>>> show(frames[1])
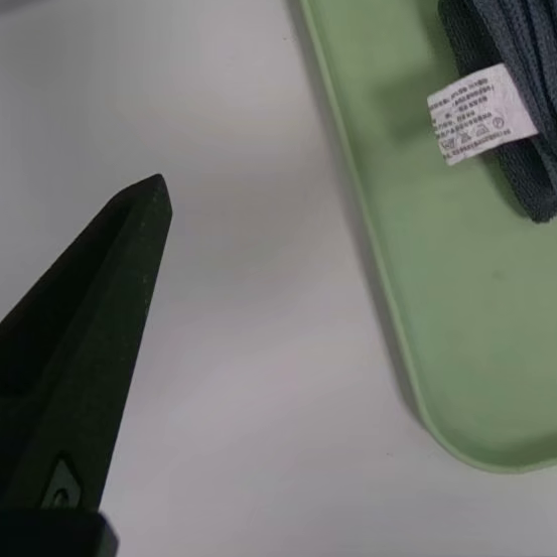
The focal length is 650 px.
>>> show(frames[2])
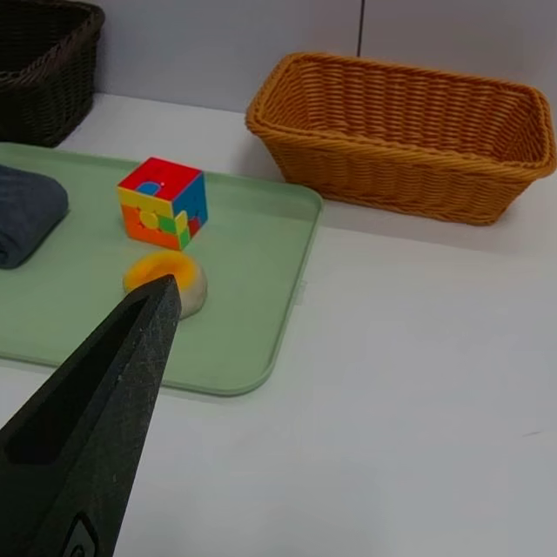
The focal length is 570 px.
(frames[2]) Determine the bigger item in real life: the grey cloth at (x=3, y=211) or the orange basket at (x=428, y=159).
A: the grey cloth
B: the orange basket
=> B
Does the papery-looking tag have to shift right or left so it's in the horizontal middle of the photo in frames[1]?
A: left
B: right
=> A
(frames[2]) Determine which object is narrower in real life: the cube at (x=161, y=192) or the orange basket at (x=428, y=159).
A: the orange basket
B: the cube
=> B
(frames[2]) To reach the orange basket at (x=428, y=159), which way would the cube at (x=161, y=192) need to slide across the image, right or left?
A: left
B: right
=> B
